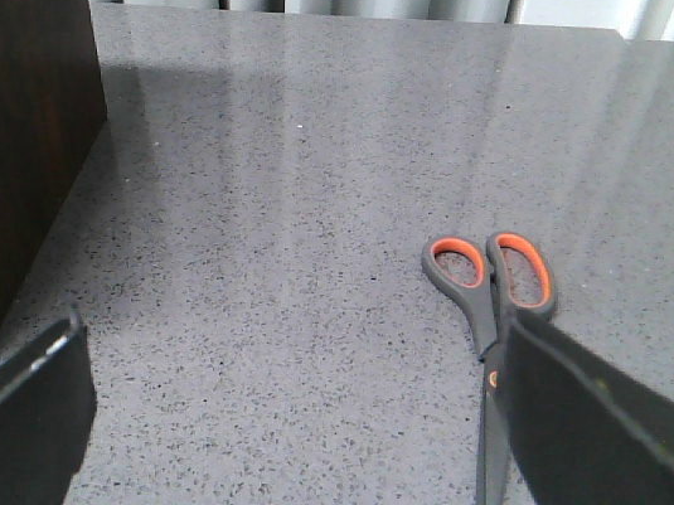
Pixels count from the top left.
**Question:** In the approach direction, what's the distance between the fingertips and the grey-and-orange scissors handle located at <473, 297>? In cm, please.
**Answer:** 21.5 centimetres

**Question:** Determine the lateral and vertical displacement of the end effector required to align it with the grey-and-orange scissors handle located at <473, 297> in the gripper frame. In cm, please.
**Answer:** 10.5 centimetres right; 11.5 centimetres down

